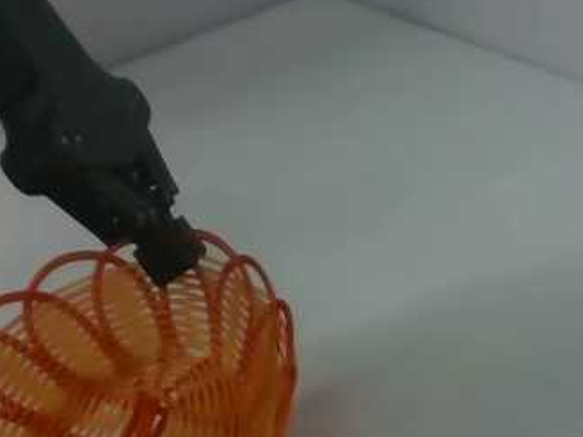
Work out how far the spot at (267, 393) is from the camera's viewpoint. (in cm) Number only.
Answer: 38.1
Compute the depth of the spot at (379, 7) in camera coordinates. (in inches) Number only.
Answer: 32.4
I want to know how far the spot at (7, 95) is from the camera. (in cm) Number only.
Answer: 36.6
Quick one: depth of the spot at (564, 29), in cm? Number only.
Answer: 62.8
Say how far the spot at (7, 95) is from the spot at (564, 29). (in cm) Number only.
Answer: 36.9
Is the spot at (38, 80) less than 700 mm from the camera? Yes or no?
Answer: Yes.
